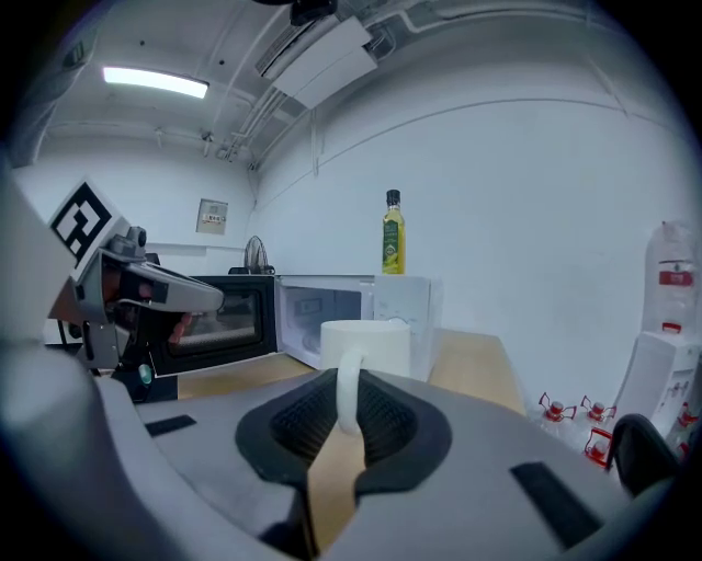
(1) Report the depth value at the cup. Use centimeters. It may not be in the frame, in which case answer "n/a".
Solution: approximately 11.6cm
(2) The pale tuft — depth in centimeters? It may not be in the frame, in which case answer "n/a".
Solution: n/a
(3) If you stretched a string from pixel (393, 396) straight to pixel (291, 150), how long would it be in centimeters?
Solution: approximately 263.6cm
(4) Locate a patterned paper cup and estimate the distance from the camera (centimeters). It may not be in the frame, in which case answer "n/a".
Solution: n/a
